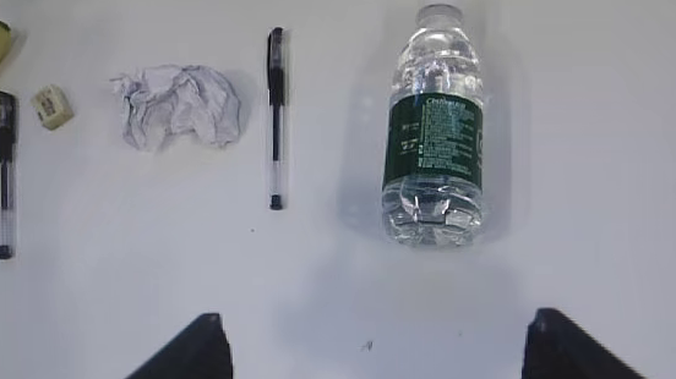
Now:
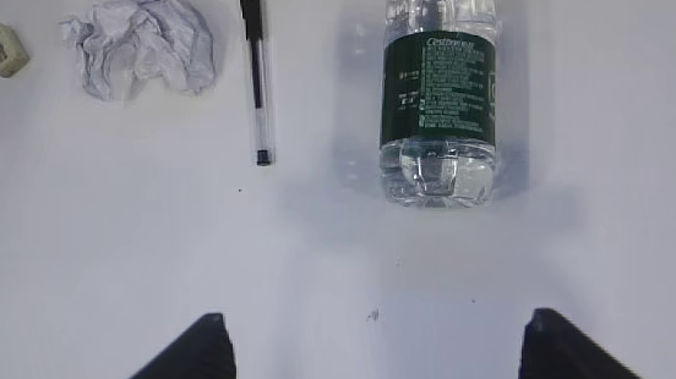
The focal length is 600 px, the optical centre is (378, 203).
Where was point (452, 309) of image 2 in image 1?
[440, 339]
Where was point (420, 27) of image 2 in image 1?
[421, 90]
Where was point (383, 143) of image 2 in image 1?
[386, 182]
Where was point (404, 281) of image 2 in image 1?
[397, 313]
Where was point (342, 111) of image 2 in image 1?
[349, 166]
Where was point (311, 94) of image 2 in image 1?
[323, 151]
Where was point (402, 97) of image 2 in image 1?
[404, 144]
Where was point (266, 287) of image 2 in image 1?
[269, 317]
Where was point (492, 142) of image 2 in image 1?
[479, 186]
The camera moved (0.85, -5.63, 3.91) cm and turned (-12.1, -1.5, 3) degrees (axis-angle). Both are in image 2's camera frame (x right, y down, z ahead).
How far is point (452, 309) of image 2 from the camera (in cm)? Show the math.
In image 1: (440, 339)
Lens distortion: small
Corrected for the turn = (440, 339) rotated by (12.1, 1.5, -3) degrees = (458, 207)
Parallax in y = 207 − 309 = -102 px
Pixels from centre = 207 − 203 = 4 px
Depth = (focal length × move down − pixels from centre × move ahead) ÷ parallax = (600 × (-5.63) − 4 × 3.91) ÷ (-102) = (-3378 − 15.64) ÷ (-102) = -3393.64 ÷ (-102) = 33.3 cm
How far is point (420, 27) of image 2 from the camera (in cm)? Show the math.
In image 1: (421, 90)
Lens distortion: small
Corrected for the turn = (421, 90) rotated by (12.1, 1.5, -3) degrees = (430, -52)
Parallax in y = -52 − 27 = -79 px
Pixels from centre = -52 − 203 = -255 px
Depth = (focal length × move down − pixels from centre × move ahead) ÷ parallax = (600 × (-5.63) − (-255) × 3.91) ÷ (-79) = (-3378 − (-997.05)) ÷ (-79) = -2380.95 ÷ (-79) = 30.1 cm
